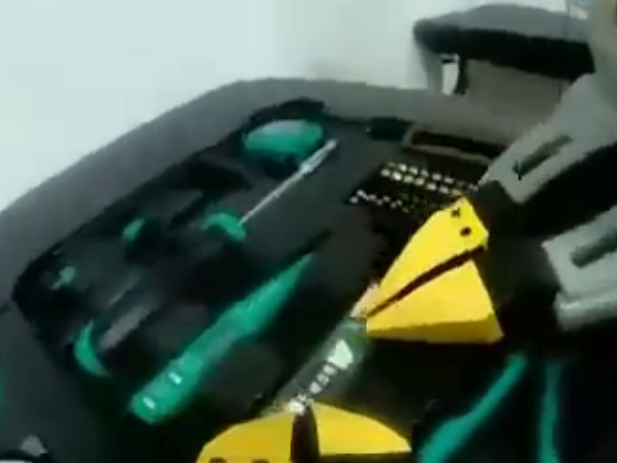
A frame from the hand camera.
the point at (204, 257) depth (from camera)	21.1 cm
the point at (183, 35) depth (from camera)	49.9 cm
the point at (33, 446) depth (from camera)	11.1 cm
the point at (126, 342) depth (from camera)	16.1 cm
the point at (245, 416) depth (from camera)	12.8 cm
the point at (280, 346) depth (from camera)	15.4 cm
